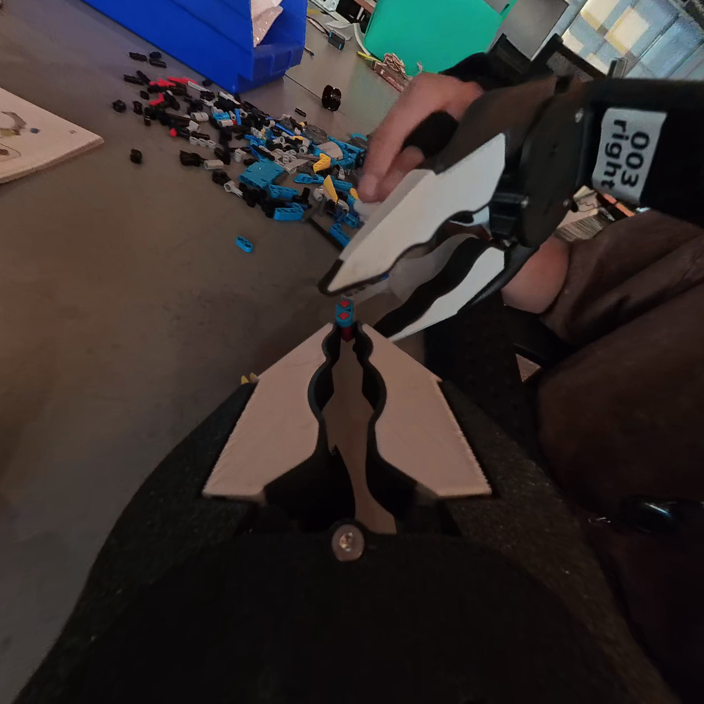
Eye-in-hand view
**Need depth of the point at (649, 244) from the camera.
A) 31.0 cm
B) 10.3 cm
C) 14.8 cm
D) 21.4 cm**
A)

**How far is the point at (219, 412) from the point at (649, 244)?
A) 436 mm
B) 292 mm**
A)

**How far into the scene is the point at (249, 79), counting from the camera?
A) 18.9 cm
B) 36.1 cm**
B)

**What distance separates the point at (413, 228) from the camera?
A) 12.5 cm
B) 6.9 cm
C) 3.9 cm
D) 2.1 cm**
A)

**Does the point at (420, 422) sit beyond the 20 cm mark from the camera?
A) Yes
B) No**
B)

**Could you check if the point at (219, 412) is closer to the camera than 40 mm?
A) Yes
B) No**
B)

